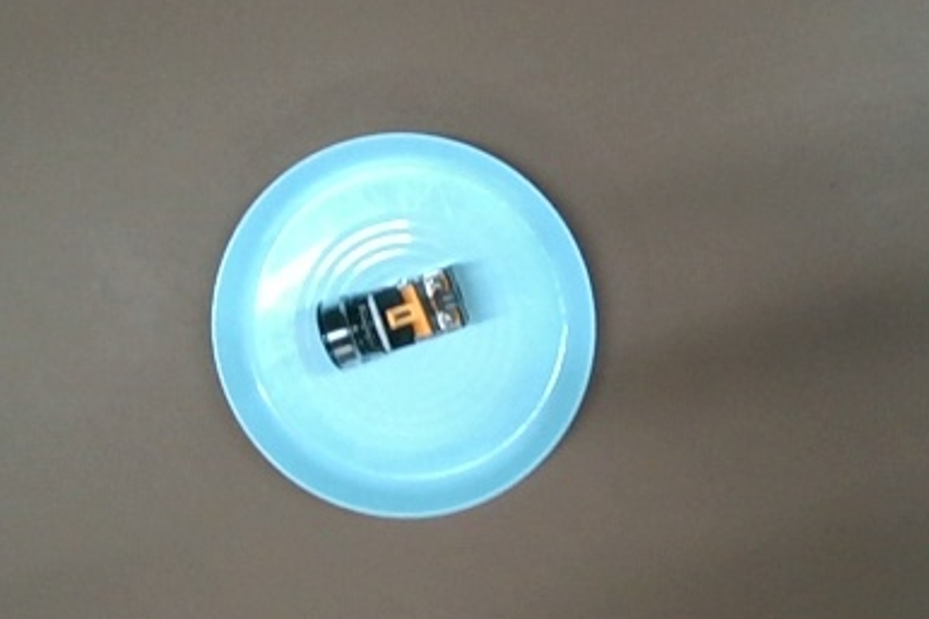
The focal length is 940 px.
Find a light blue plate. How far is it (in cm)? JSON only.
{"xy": [422, 429], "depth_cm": 46.9}
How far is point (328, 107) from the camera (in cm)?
45.5
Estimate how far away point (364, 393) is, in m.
0.47
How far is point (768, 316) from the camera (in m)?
0.46
